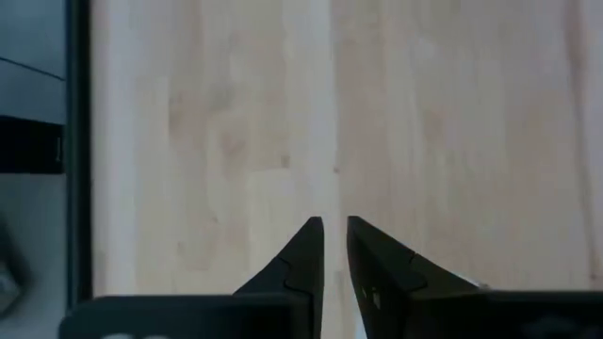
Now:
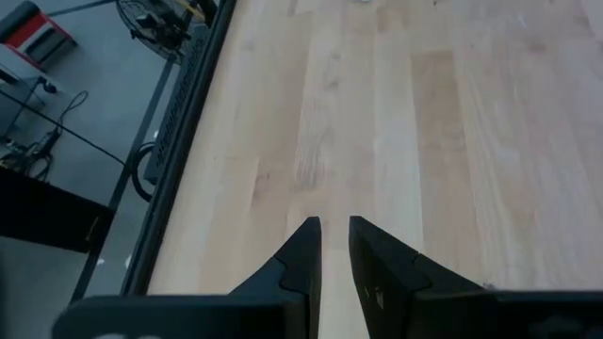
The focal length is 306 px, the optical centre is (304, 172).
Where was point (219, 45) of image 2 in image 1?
out of view
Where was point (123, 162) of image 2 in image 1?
[63, 74]
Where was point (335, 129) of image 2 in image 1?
[243, 33]
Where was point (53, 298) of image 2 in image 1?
[48, 219]
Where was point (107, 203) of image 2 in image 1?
[64, 122]
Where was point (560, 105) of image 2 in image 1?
out of view
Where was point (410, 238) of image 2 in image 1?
[324, 153]
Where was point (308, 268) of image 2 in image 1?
on the gripper
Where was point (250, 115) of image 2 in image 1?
[146, 24]
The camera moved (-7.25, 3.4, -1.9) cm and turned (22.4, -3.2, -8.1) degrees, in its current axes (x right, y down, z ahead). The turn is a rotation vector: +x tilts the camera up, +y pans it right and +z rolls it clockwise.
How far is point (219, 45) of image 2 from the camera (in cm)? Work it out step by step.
Match in image 1: out of view, so can't triangulate
Depth ≈ 51.7 cm
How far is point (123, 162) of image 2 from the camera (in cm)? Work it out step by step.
Match in image 1: (63, 74)
Lens distortion: small
Without the rotation = (63, 74) rotated by (-22.4, 3.2, 8.1) degrees = (109, 169)
Shift in x = 109 - 123 = -14 px
Pixels from centre = 109 - 304 = -195 px
Depth = (focal length × move right - pixels from centre × move ahead) / shift = (306 × (-7.25) - (-195) × (-1.9)) / (-14) = (-2218.5 - 370.5) / (-14) = -2589 / (-14) = 184.9 cm
